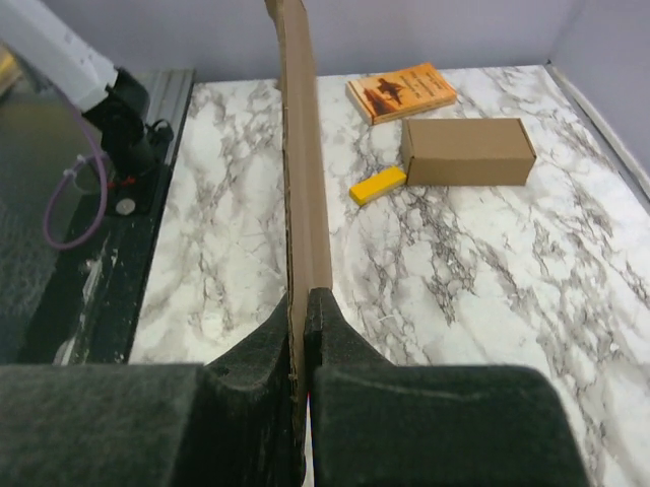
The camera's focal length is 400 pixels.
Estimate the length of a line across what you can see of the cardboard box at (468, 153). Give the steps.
Physical size: about 10.5 cm
Edges: (468, 119), (468, 185)
Size in the image = 185 - 119 = 66 px
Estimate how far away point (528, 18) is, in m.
0.771
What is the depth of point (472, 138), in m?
0.593
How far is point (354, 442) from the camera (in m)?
0.030
